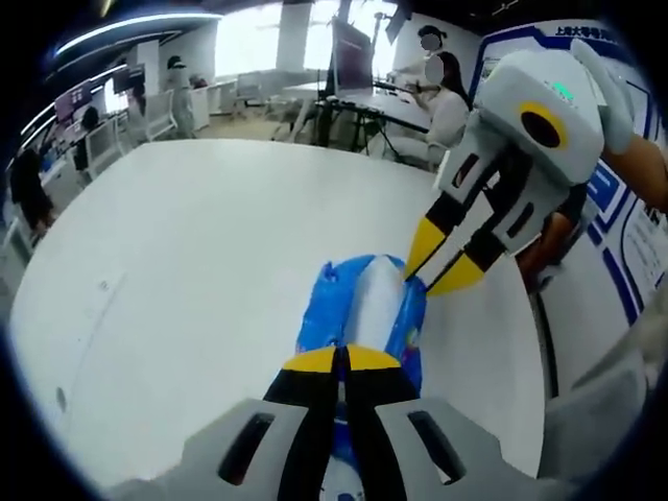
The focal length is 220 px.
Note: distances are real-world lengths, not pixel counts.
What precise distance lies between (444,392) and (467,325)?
0.085 m

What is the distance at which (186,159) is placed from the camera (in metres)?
0.408

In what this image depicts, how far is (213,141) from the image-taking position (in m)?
0.487

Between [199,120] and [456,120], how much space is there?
3.664 metres

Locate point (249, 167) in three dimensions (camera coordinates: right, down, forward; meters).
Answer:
(-0.181, -0.158, 0.386)

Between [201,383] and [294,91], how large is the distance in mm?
2163

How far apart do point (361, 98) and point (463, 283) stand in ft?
1.895

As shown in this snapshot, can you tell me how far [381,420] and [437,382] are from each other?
16.1 centimetres

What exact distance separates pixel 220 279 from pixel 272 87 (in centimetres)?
440.3

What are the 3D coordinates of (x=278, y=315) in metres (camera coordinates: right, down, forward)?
(-0.061, 0.064, 0.197)

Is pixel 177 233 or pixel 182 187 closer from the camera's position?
pixel 177 233

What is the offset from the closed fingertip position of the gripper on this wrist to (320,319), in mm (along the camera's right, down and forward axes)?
(-13, 1, 27)

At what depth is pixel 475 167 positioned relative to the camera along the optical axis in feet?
0.381

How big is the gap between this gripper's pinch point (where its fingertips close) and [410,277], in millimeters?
70

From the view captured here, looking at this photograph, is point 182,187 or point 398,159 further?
point 398,159

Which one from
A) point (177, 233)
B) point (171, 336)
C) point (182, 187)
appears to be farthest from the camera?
point (182, 187)

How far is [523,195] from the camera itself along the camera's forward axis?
4.00 inches

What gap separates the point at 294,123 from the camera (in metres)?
1.942

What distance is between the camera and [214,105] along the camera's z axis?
120.61 inches

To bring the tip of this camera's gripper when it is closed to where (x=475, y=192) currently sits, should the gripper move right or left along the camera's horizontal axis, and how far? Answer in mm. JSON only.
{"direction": "right", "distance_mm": 89}

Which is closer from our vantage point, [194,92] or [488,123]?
[488,123]

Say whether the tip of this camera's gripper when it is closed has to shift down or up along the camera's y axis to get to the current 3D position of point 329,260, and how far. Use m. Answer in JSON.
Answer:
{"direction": "up", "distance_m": 0.037}

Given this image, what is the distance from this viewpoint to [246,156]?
423 mm

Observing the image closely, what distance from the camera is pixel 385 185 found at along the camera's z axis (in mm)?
390

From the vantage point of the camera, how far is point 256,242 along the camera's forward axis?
0.257 metres

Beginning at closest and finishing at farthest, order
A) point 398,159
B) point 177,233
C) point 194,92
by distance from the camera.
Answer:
point 177,233, point 398,159, point 194,92

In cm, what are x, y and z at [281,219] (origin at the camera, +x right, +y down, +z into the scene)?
(-8.3, -3.9, 29.0)
